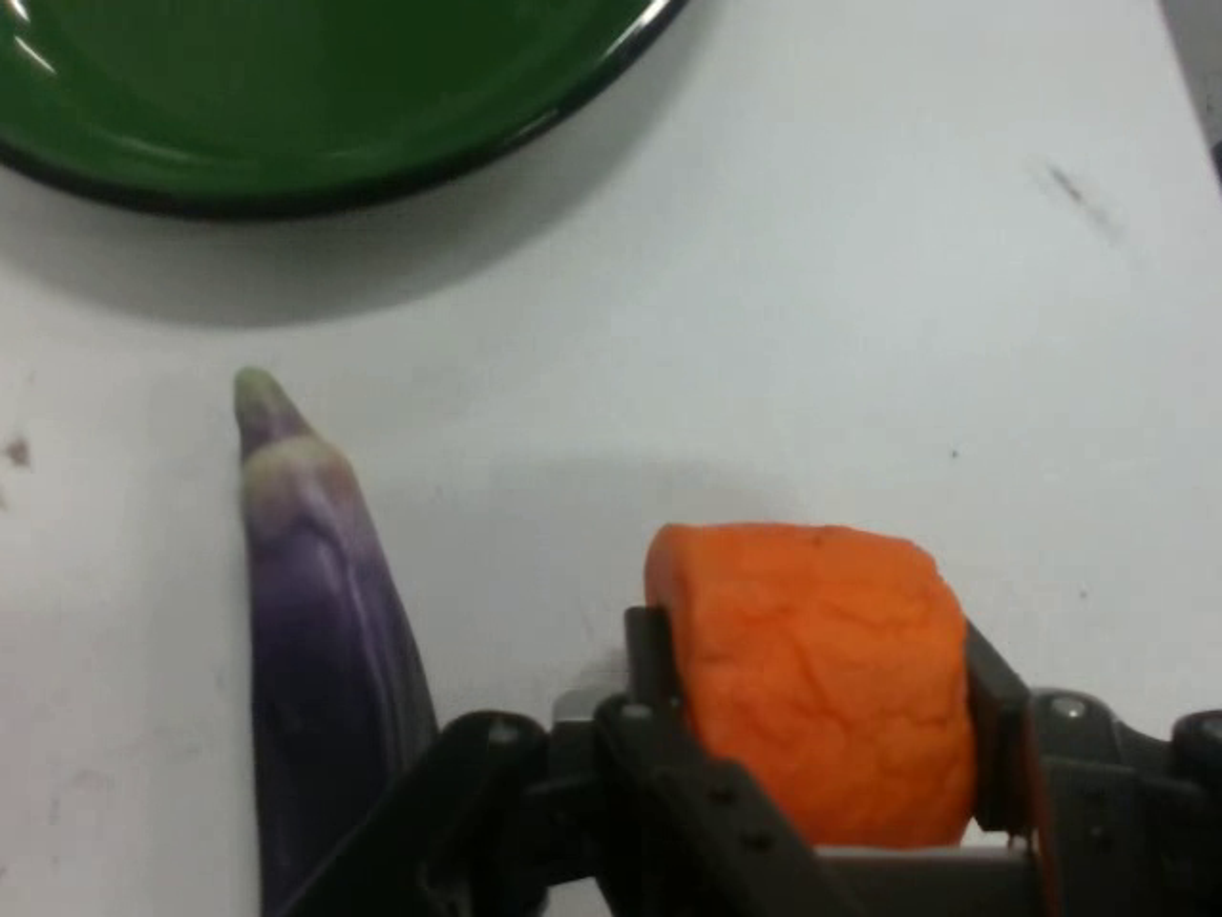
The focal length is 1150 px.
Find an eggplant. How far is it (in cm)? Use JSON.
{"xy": [340, 702], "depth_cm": 20.4}
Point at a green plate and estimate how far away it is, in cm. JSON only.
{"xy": [180, 106], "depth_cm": 25.4}
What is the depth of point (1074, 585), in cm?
22.5
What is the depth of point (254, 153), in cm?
24.6
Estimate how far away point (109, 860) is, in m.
0.223
